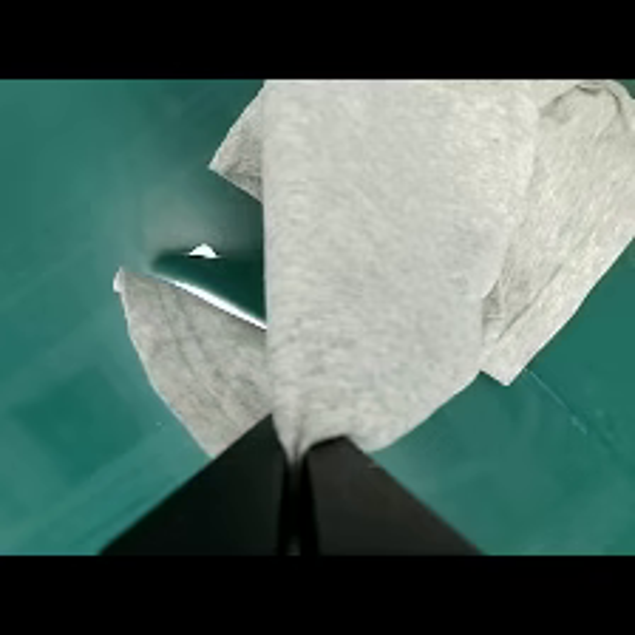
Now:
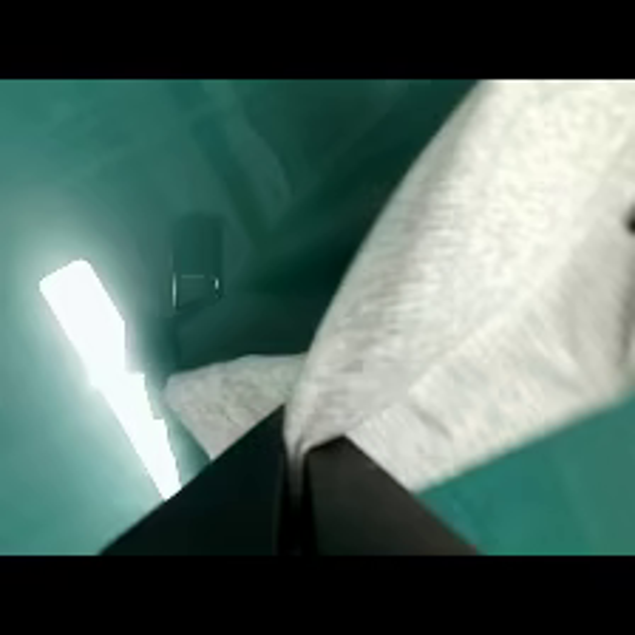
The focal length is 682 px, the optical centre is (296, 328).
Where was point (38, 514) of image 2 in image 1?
[179, 422]
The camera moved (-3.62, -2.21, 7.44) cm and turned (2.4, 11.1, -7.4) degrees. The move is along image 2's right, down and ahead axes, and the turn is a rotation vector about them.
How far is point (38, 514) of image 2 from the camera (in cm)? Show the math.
Match in image 1: (179, 422)
Lens distortion: small
Corrected for the turn = (179, 422) rotated by (-2.4, -11.1, 7.4) degrees = (21, 432)
Disparity in y = 432 - 514 = -82 px
Pixels from centre = 432 - 328 = 104 px
Depth = (focal length × move down - pixels from centre × move ahead) / disparity = (682 × (-2.21) - 104 × 7.44) / (-82) = (-1507.22 - 773.76) / (-82) = -2280.98 / (-82) = 27.8 cm
